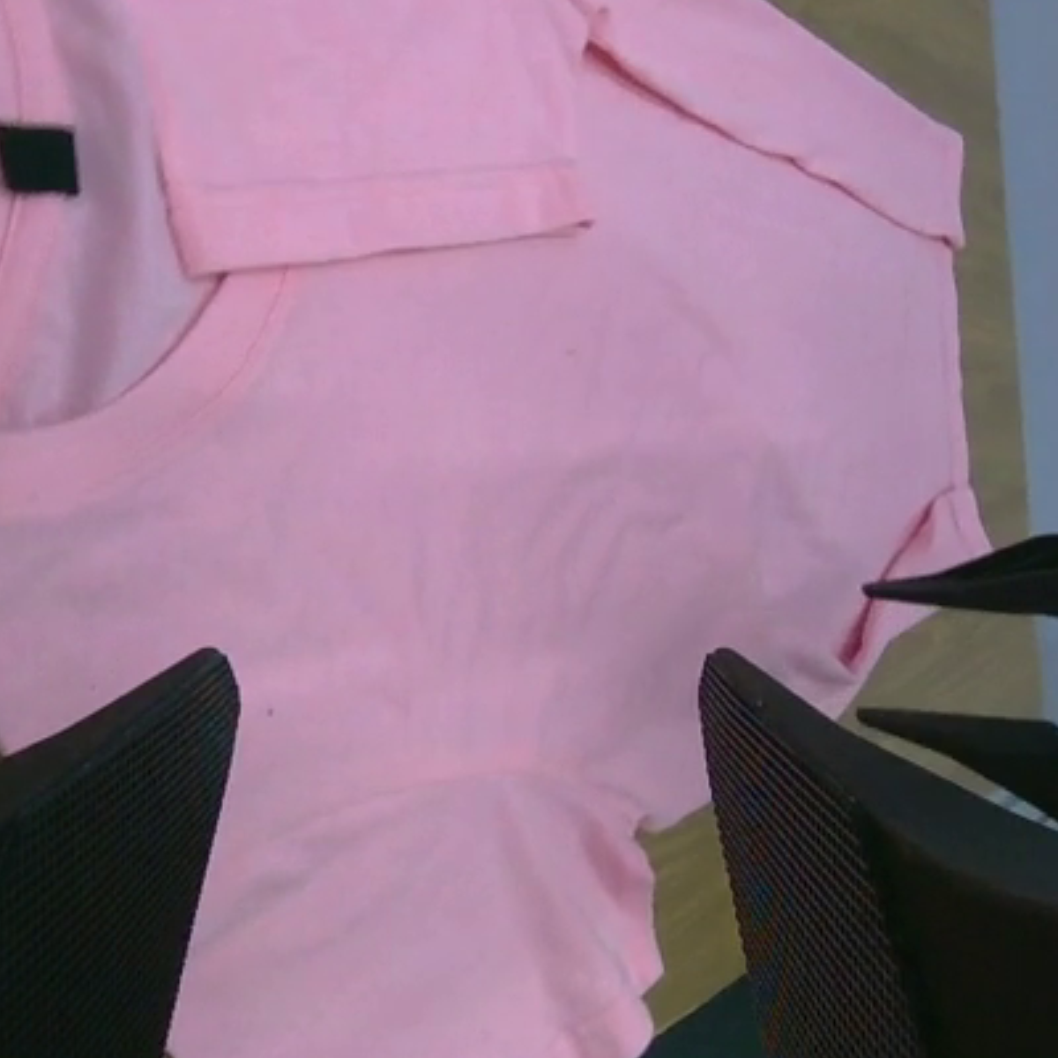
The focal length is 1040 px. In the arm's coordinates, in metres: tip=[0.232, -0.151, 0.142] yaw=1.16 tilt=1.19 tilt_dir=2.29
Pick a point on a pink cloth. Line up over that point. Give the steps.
Pink cloth: at (472, 361)
Where the gripper would land: (67, 653)
Offset right in the picture: about 0.129 m
Offset up in the picture: about 0.094 m
Picture right, in the arm's axes = (cos(yaw), sin(yaw)) = (cos(1.16), sin(1.16)) = (0.399, 0.917)
Picture up, in the arm's axes = (-sin(yaw), cos(yaw)) = (-0.917, 0.399)
Move = offset right * picture right + offset up * picture up = 0.129 * (0.399, 0.917) + 0.094 * (-0.917, 0.399) = (-0.035, 0.156) m
Target = tip + move = (0.232, -0.151) + (-0.035, 0.156) = (0.197, 0.005) m
Distance to move = sqrt((-0.035)^2 + 0.156^2) = 0.160 m
Lined up before moving (within 0.02 m)? 0.160 >= 0.02, so no
